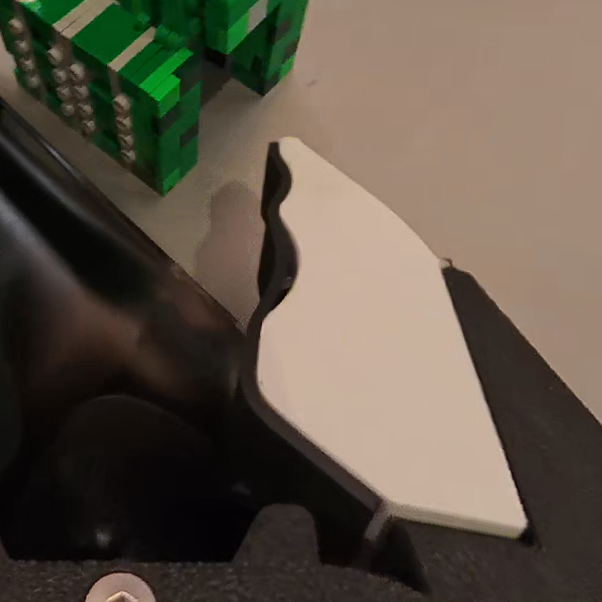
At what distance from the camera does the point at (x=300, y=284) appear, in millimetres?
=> 91 millimetres
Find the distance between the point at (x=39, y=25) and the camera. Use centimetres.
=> 13.8 centimetres
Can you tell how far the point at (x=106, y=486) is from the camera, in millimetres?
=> 138 millimetres
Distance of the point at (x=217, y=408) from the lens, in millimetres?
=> 153 millimetres
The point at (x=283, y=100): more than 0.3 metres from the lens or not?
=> no
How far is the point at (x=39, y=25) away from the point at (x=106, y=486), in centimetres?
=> 11.1 centimetres
